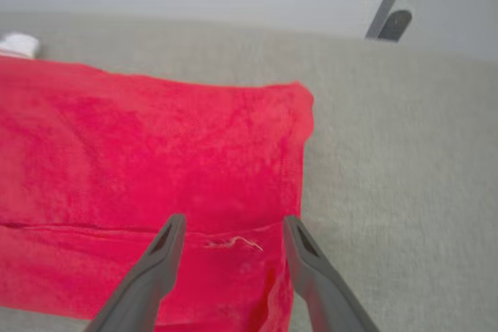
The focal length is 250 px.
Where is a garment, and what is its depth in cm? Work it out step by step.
Location: (82, 151)
Endpoints: (82, 318), (119, 74)
Size in the image = sqrt((119 - 82)**2 + (318 - 74)**2) = 247 px
Physical size ~ 20.2 cm
Depth = focal length * physical size / size in the image = 250 * 20.2 / 247 = 20.4 cm
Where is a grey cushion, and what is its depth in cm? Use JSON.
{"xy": [428, 194], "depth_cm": 19.1}
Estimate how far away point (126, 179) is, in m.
0.20
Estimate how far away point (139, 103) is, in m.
0.21
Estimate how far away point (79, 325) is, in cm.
16.9
